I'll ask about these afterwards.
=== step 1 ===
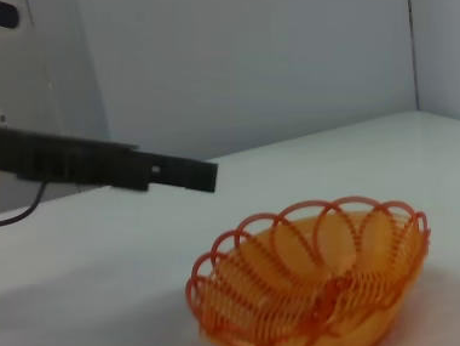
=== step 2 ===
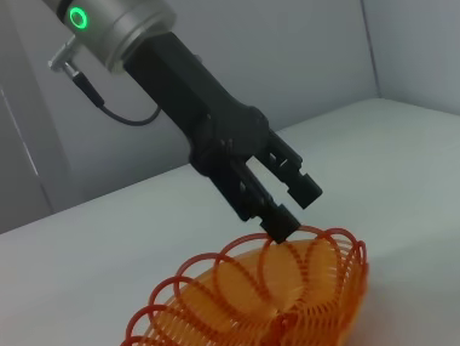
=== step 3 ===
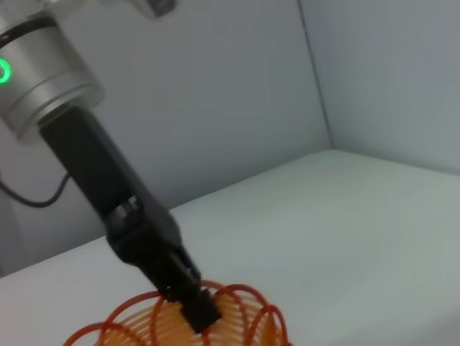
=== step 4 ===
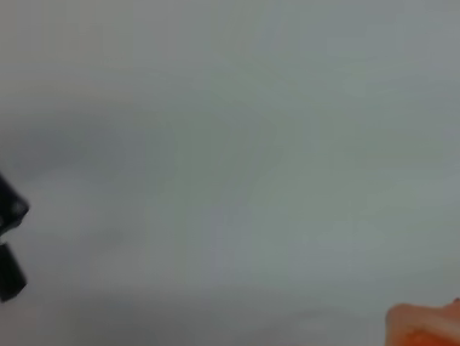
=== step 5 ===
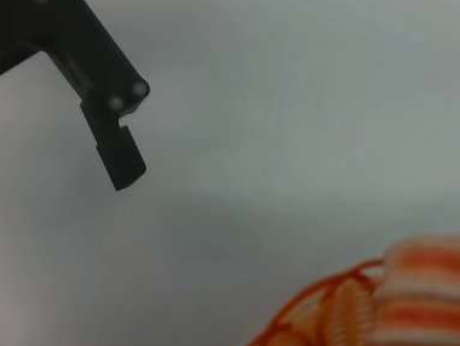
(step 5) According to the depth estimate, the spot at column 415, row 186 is 35.8 cm from the camera.
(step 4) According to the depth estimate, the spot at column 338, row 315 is 35.8 cm from the camera.
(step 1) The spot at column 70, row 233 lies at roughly 71.0 cm from the camera.
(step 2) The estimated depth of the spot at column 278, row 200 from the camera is 68.4 cm.
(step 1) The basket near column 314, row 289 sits 46.0 cm from the camera.
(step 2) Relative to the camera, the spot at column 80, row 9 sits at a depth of 40.8 cm.
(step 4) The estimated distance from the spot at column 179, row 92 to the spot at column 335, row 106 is 9.7 cm.
